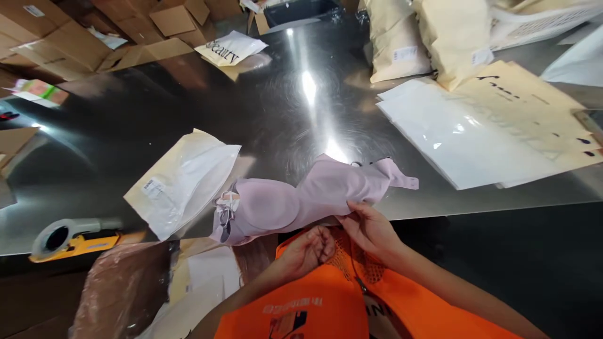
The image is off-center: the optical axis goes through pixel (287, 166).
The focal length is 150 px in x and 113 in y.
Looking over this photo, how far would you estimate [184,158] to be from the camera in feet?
1.337

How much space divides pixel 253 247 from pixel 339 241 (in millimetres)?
347

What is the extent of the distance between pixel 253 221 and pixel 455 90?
67.9 cm

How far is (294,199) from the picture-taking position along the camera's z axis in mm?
302

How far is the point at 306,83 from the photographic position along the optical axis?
12.246ft

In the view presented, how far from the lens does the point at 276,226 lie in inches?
12.14

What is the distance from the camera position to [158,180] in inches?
17.33

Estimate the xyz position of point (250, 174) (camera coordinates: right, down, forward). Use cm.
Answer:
(-11.7, 3.4, 47.2)

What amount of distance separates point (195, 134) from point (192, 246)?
63.7cm

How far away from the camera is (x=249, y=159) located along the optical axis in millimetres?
472

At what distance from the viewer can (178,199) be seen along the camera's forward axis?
0.375 metres

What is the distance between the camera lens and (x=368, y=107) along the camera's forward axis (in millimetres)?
654

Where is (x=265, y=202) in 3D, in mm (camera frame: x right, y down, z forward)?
(-47, 103, 326)

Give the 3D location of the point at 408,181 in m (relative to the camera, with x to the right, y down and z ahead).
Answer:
(0.273, 0.043, 0.333)

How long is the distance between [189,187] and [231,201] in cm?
10.6

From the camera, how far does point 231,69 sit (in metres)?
0.683
